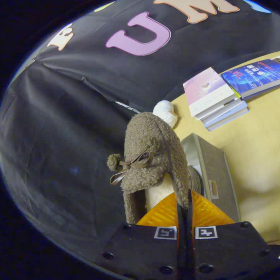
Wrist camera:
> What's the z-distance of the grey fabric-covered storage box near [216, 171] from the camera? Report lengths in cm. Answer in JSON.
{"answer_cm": 21.3}
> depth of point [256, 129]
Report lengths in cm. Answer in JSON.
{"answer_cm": 24.7}
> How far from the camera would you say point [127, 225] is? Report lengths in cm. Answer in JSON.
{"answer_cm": 7.1}
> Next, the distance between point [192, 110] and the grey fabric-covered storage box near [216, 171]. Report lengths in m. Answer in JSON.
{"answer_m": 0.246}
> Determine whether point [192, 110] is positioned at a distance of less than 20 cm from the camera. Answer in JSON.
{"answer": false}
